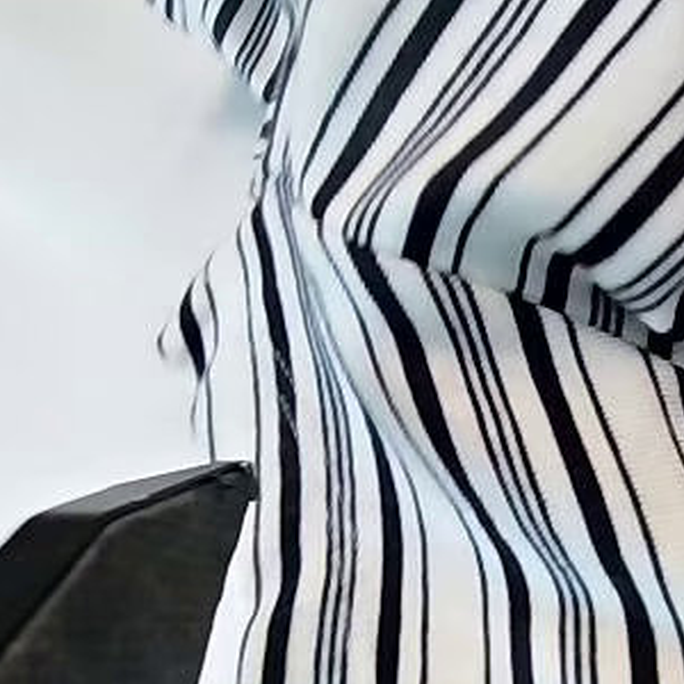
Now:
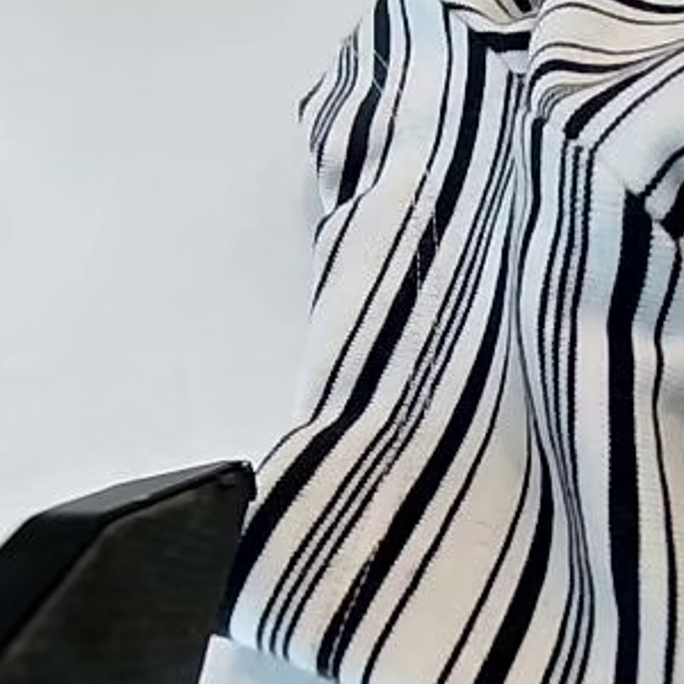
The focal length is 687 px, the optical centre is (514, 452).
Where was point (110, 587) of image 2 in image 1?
on the gripper
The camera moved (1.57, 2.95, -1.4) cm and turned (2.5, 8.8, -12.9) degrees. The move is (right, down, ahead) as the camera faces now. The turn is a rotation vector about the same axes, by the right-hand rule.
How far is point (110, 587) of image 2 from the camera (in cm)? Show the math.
In image 1: it moves with the camera, so can't triangulate
Depth by eye ≈ 6.8 cm
